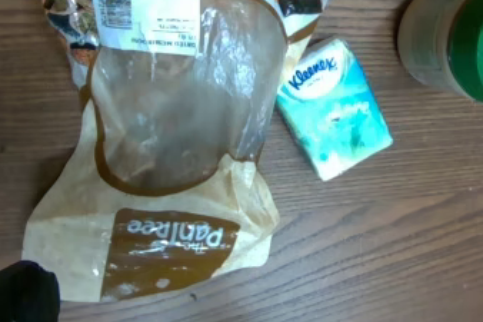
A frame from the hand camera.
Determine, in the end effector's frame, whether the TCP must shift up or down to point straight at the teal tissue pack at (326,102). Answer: down
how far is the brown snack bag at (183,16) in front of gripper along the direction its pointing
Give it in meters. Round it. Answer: 0.15 meters
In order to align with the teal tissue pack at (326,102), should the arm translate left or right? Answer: right
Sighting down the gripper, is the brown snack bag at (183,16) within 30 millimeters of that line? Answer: no
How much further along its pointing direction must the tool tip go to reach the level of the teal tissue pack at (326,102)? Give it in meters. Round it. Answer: 0.18 meters
